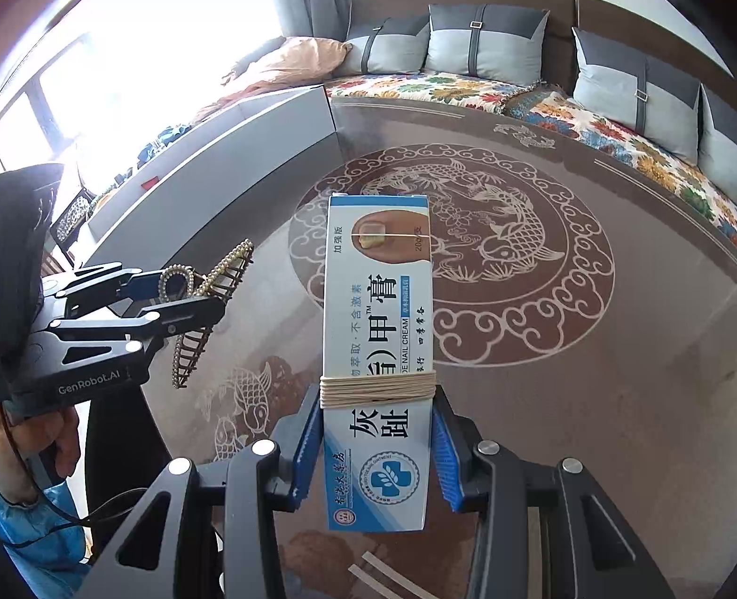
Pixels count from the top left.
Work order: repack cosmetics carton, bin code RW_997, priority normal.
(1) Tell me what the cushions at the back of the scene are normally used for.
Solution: They are normally used to support people's backs and make seating more comfortable.
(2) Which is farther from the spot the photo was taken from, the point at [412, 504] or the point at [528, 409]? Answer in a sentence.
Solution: The point at [528, 409] is more distant.
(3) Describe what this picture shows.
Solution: A gripper holds a blue and white box wrapped with a rubber band above a brown table decorated with fish, while a second hand-held gripper on the left holds a beaded claw clip, with patterned seating and grey cushions behind.
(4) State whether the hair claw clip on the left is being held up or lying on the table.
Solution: It is being held up in the jaws of a gripper.
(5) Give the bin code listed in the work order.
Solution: The bin code is RW_997.
